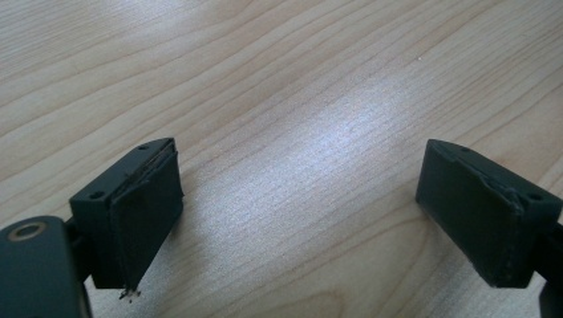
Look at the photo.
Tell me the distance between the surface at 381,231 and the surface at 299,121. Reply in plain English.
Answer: distance from the surface at 381,231 to the surface at 299,121 is roughly 51 mm
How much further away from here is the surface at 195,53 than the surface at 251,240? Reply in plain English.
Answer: Taking the surface at 251,240 as the reference, the surface at 195,53 is farther away by 33 mm.
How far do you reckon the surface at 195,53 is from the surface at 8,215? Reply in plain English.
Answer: The surface at 8,215 lies at a distance from the surface at 195,53 of about 91 mm.
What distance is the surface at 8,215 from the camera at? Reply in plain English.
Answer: Looking through the camera, the surface at 8,215 is about 97 mm away.
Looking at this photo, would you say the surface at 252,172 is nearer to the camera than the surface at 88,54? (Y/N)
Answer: Y
